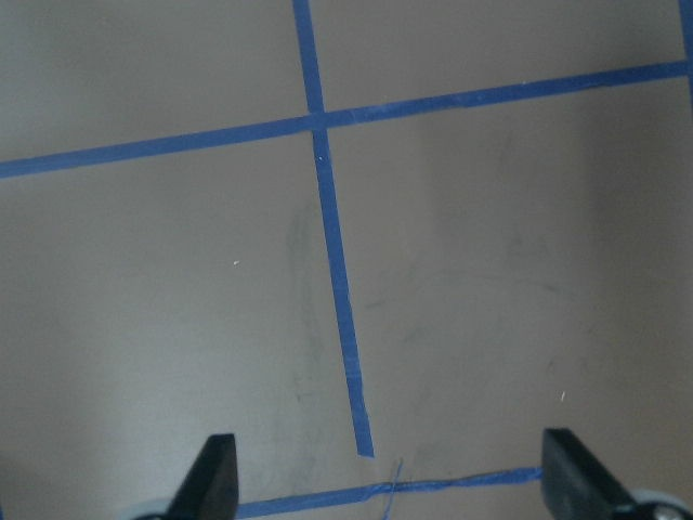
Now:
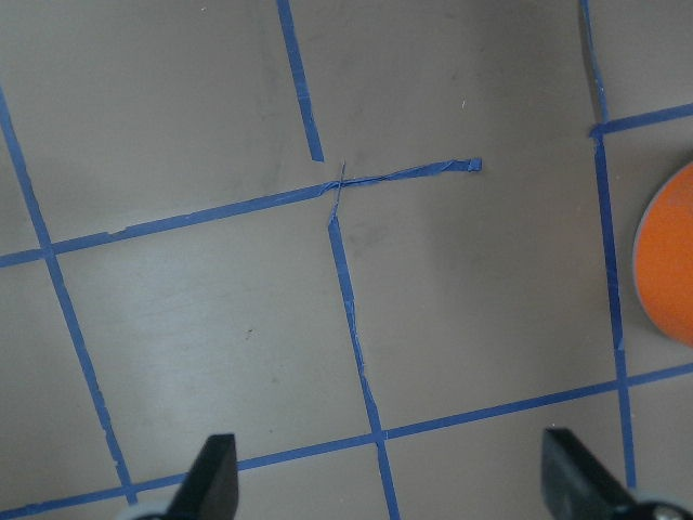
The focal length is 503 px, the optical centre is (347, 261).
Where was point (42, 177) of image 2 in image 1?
[7, 451]
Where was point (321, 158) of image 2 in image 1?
[370, 453]
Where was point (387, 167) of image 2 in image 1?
[456, 470]
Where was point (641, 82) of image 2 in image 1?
out of view
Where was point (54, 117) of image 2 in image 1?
[32, 379]
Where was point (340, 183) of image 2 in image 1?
[393, 487]
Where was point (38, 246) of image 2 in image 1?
out of view
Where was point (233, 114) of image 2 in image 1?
[260, 390]
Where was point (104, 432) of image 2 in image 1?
out of view
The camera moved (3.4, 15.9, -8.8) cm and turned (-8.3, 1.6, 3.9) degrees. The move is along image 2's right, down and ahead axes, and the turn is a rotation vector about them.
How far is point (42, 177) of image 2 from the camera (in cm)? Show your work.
Same point in image 1: (7, 451)
Lens distortion: small
Corrected for the turn = (7, 451) rotated by (8.3, -1.6, -3.9) degrees = (13, 396)
Shift in y = 396 − 177 = 219 px
Pixels from centre = 396 − 261 = 135 px
Depth = (focal length × move down − pixels from centre × move ahead) ÷ shift = (503 × 15.9 − 135 × (-8.8)) ÷ 219 = (7997.7 − (-1188)) ÷ 219 = 9185.7 ÷ 219 = 41.9 cm
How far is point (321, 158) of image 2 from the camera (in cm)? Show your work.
Same point in image 1: (370, 453)
Lens distortion: small
Corrected for the turn = (370, 453) rotated by (8.3, -1.6, -3.9) degrees = (365, 372)
Shift in y = 372 − 158 = 214 px
Pixels from centre = 372 − 261 = 111 px
Depth = (focal length × move down − pixels from centre × move ahead) ÷ shift = (503 × 15.9 − 111 × (-8.8)) ÷ 214 = (7997.7 − (-976.8)) ÷ 214 = 8974.5 ÷ 214 = 41.9 cm
